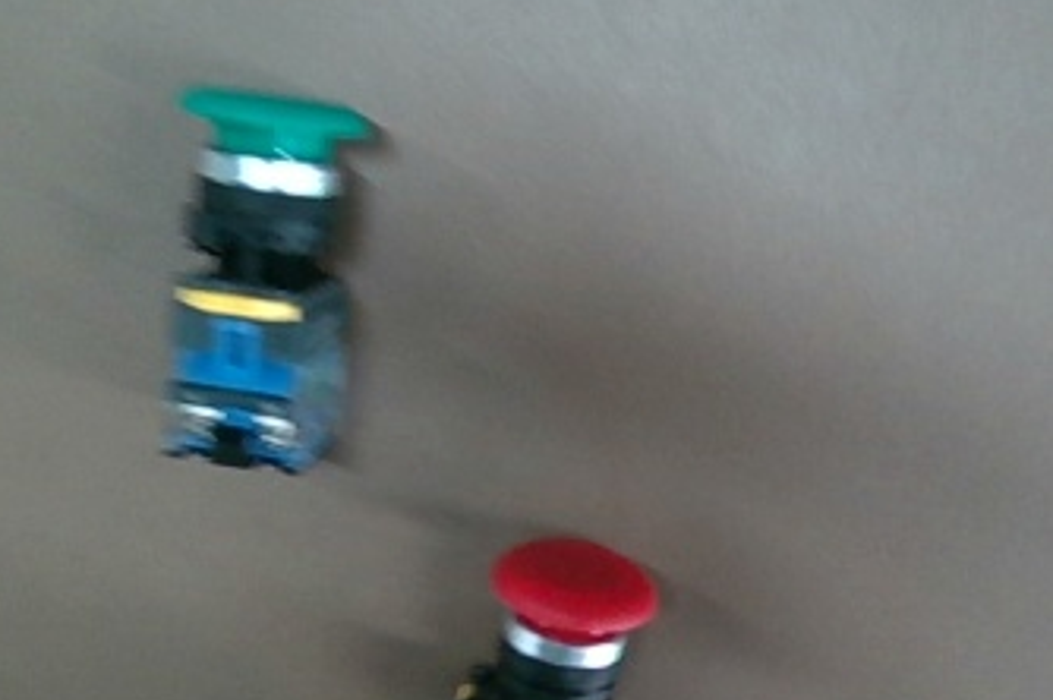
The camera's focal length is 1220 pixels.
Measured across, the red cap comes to 0.04m.
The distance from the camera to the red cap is 0.28m.
